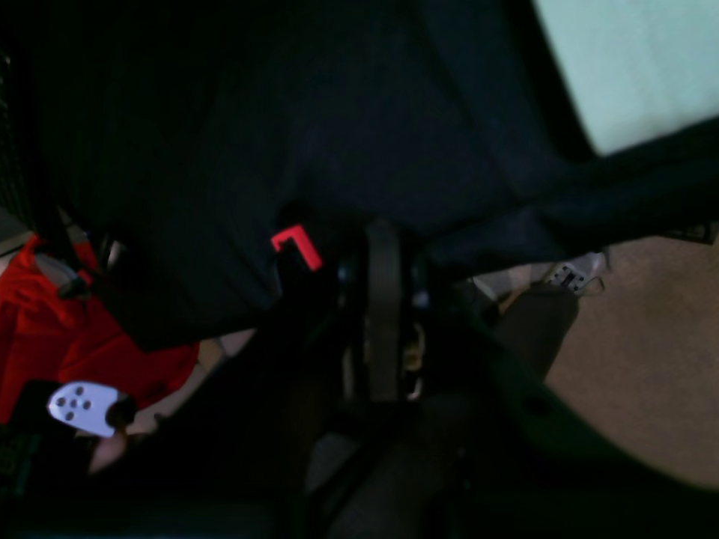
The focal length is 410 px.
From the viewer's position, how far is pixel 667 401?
0.910m

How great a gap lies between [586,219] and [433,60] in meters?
0.079

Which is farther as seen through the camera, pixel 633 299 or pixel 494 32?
pixel 633 299

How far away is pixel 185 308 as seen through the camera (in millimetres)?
510

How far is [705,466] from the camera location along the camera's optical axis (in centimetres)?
92.2

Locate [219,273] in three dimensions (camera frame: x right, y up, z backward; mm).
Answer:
(-130, -4, -387)

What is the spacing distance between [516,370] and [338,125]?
0.157 m

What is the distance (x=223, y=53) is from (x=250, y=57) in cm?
2.3

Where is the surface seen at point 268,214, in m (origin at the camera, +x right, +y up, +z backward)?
(-0.061, 0.037, -0.279)

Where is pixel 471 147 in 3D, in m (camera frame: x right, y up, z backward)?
(0.043, 0.046, -0.154)

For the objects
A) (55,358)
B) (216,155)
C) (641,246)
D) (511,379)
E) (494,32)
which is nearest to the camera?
(511,379)

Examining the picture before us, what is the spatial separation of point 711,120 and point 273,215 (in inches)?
9.03

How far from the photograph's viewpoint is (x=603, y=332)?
3.067 feet

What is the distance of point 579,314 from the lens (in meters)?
0.954

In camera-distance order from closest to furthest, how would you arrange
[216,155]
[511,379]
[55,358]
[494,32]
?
[511,379] → [494,32] → [216,155] → [55,358]

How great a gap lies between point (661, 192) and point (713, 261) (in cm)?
81.6

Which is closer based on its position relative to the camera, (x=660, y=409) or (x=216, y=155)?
(x=216, y=155)

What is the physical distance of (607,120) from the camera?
0.116 m

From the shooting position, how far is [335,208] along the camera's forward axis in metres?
0.230

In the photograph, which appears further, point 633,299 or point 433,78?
point 633,299

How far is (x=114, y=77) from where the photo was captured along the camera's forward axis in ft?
1.036

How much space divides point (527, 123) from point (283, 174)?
0.150 m

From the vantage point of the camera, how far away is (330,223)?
241 millimetres
